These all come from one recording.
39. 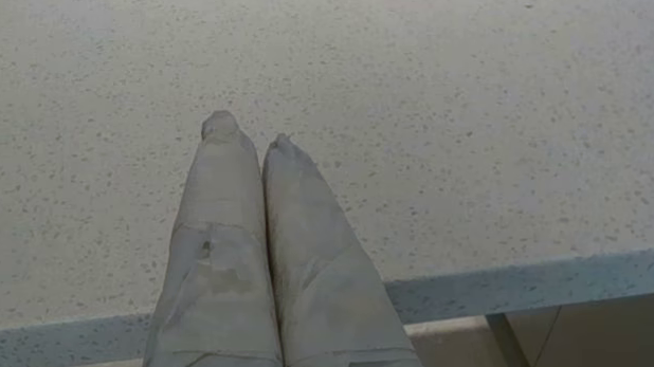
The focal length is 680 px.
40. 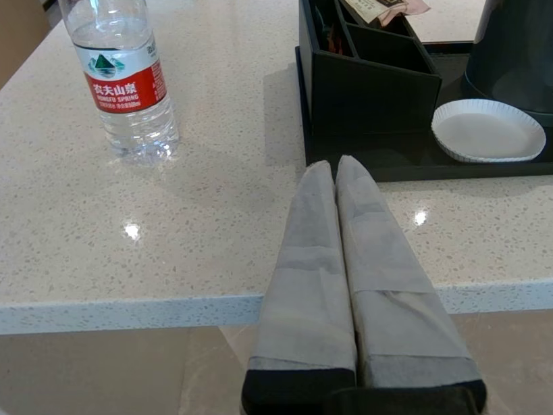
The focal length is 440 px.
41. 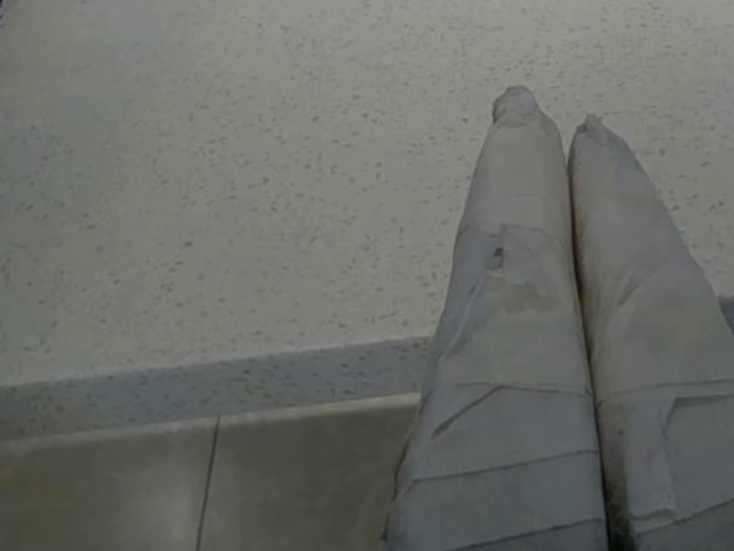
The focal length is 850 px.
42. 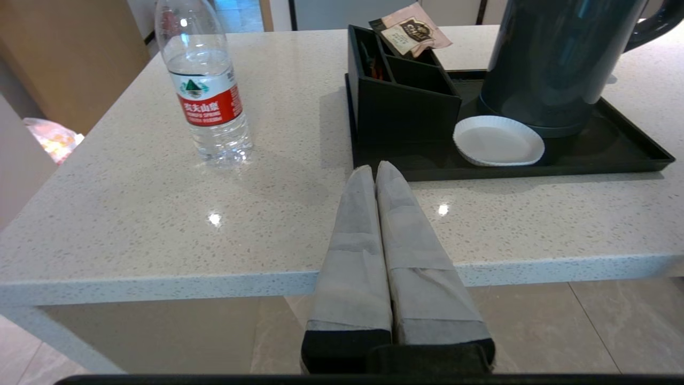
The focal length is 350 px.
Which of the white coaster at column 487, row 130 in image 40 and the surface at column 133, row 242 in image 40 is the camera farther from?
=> white coaster at column 487, row 130 in image 40
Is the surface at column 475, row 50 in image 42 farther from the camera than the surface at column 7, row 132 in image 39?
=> Yes
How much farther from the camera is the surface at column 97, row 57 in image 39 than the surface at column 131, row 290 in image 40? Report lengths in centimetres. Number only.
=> 11.6
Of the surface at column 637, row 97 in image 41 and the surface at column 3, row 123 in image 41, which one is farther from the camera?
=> surface at column 3, row 123 in image 41
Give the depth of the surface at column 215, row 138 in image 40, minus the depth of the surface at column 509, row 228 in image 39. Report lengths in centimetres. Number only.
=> 10.3
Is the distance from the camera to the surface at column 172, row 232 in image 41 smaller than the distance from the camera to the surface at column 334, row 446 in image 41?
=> Yes
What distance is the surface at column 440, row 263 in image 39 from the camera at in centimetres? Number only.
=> 32.2
